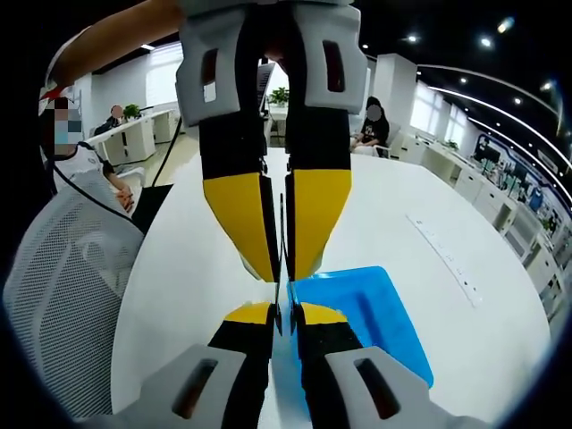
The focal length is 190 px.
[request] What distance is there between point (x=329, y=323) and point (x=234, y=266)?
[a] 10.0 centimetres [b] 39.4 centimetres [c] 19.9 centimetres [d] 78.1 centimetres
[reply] c
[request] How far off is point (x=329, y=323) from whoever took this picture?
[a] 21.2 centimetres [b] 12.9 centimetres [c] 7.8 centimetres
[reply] c
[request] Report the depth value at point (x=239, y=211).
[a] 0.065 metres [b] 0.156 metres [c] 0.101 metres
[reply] a
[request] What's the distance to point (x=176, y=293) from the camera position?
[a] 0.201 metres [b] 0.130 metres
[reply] a
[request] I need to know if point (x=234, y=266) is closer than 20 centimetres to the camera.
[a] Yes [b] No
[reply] b
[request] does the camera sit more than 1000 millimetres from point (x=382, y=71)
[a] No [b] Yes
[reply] b
